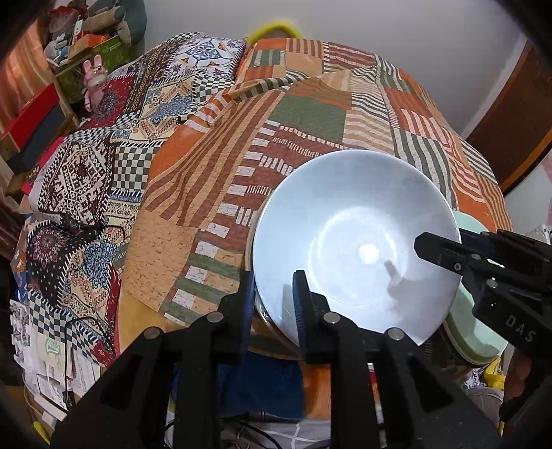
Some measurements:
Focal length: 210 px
The pale blue bowl located at [345, 225] has a depth from the camera of 16.3 cm.
Between point [122, 292] and point [186, 210], the one lying at greater depth is point [186, 210].
Comparing point [140, 151] and point [451, 230], the smaller distance from the camera belongs to point [451, 230].
The distance of the pale blue bowl located at [345, 225] from point [186, 210] is about 15.5 cm.
In this image, the depth of point [420, 217] is roughly 14.1 cm.
Between point [436, 116] and point [420, 217], the distance is 59.9 cm.
Of point [436, 116] and point [126, 135], the camera is farther from point [436, 116].
